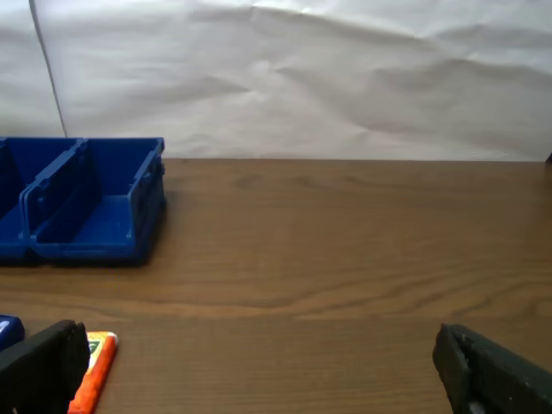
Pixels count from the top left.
Is the orange packet at x=101, y=339 located at a straight-line distance greater than 100 mm from the gripper's fingertips? Reply YES or NO.
YES

Tell me whether the blue tray at x=53, y=197 needs to go down or up in the image to reach the orange packet at x=101, y=339.
down

In the camera image, which side of the blue tray at x=53, y=197 is the gripper on: left or right?
right

